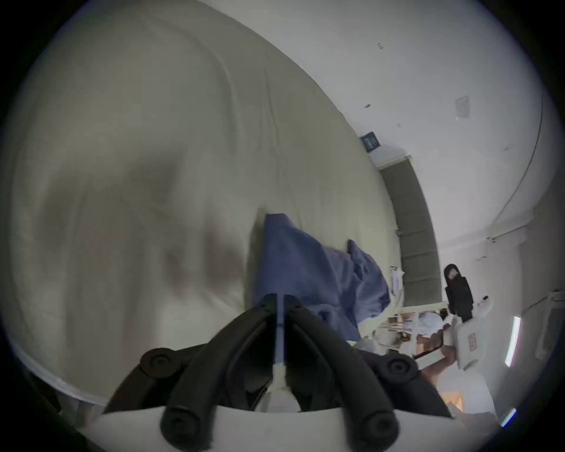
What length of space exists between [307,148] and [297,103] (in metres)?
0.157

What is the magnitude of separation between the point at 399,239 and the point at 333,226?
934 mm

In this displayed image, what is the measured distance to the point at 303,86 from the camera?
45.7 cm

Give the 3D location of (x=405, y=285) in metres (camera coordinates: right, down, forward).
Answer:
(0.758, 0.365, 0.816)

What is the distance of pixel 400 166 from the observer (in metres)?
1.098

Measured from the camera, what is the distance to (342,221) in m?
0.361

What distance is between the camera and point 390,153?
1145 millimetres

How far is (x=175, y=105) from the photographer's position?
0.123 meters

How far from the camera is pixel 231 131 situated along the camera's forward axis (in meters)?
0.178

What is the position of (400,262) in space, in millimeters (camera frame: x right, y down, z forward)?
(757, 235, 890)

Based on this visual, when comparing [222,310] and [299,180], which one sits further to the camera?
[299,180]

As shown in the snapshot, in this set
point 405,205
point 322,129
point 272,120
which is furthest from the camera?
point 405,205

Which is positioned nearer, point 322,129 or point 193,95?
point 193,95

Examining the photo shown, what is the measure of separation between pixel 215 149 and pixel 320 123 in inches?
15.79

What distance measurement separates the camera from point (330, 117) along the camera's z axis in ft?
1.921

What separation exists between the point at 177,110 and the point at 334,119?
0.700 meters

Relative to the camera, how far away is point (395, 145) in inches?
41.79

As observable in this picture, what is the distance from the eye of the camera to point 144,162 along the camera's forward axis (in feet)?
0.337

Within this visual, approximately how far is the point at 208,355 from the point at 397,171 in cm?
150.9

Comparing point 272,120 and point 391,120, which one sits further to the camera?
point 391,120

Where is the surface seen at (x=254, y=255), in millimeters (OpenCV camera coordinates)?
(-30, 31, 175)

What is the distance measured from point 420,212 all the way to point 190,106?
1295 millimetres

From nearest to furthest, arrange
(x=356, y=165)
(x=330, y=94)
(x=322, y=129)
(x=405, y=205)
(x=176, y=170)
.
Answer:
(x=176, y=170), (x=322, y=129), (x=356, y=165), (x=330, y=94), (x=405, y=205)
